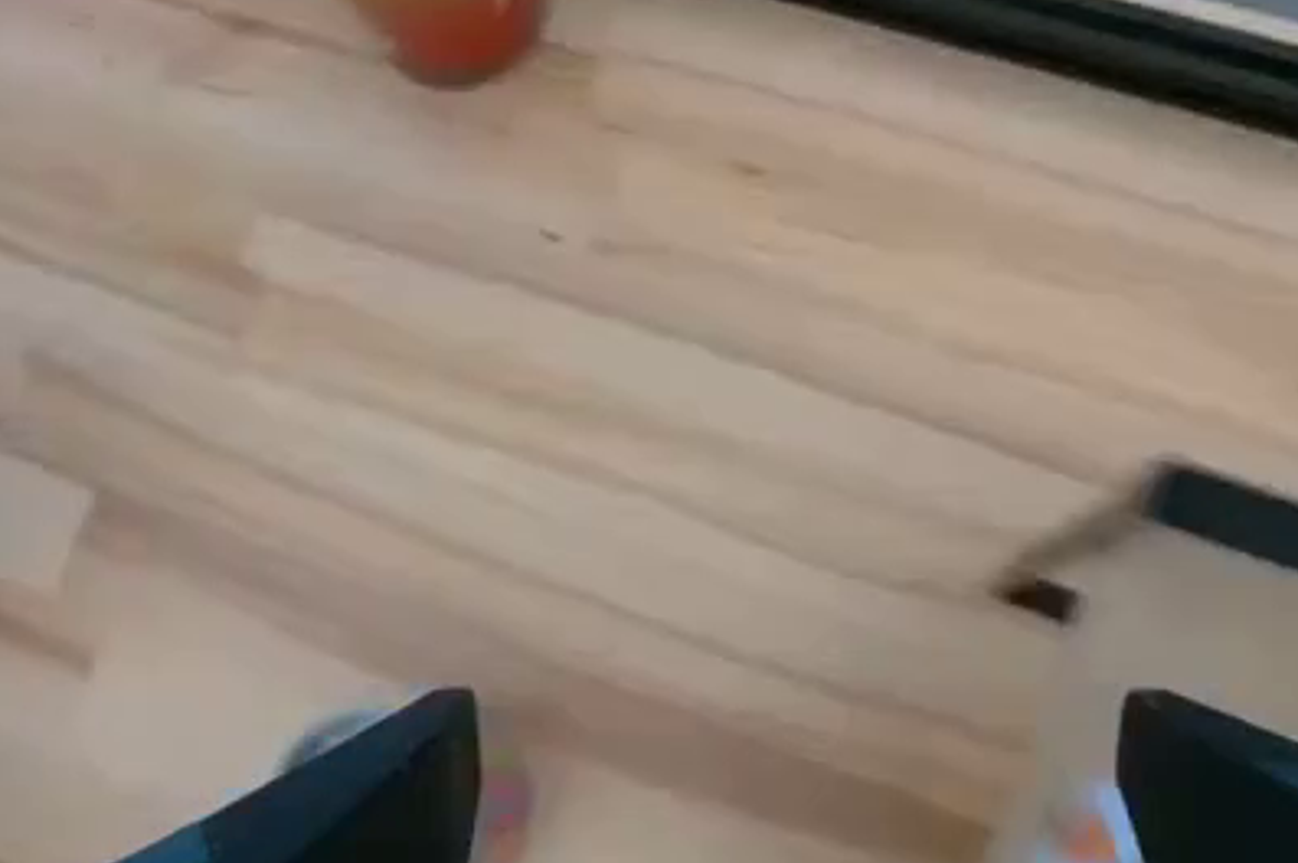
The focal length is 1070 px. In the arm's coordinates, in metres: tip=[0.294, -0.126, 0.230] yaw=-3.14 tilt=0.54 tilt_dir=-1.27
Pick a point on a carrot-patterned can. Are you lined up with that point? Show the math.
Carrot-patterned can: pixel (456, 1)
Spot straight below the gripper: (875, 713)
Error right in the image ≈ -0.128 m
Error up in the image ≈ 0.227 m
Image right, in the arm's axes = (cos(yaw), sin(yaw)) = (cos(-3.14), sin(-3.14)) = (-1.000, -0.002)
Image up, in the arm's axes = (-sin(yaw), cos(yaw)) = (0.002, -1.000)
Move = error right * image right + error up * image up = -0.128 * (-1.000, -0.002) + 0.227 * (0.002, -1.000) = (0.128, -0.227) m
Goal = tip + move = (0.294, -0.126) + (0.128, -0.227) = (0.422, -0.353) m
Length of the move = sqrt(0.128^2 + (-0.227)^2) = 0.261 m
Lined up (within 0.02 m)? 0.261 >= 0.02, so no
